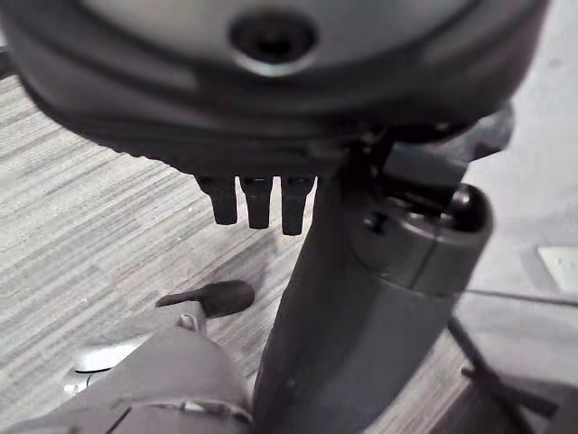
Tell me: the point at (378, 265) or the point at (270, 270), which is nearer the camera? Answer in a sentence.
The point at (378, 265) is closest.
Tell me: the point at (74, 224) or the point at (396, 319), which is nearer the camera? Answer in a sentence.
The point at (396, 319) is closest.
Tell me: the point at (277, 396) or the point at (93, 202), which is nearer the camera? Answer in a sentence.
The point at (277, 396) is closest.
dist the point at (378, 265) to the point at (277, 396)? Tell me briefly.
About 8.1 cm, straight-line.
